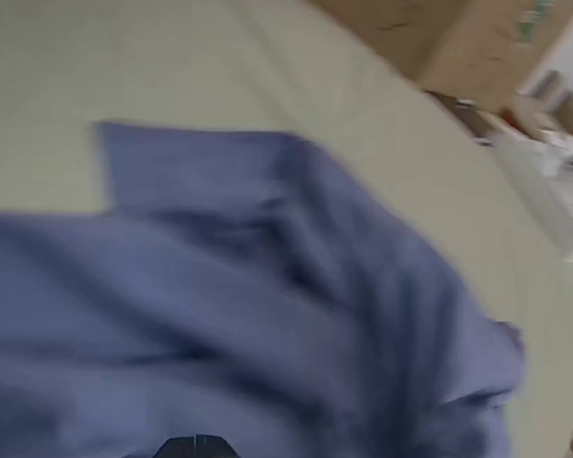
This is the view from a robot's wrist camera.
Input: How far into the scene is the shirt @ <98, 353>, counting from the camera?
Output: 0.183 m
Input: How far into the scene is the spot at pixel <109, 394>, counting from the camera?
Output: 0.167 m
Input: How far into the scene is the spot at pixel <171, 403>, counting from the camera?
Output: 0.180 m
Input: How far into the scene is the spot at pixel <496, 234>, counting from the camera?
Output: 0.523 m
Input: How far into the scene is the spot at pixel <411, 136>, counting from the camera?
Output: 0.585 m
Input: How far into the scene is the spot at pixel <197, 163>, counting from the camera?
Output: 0.313 m
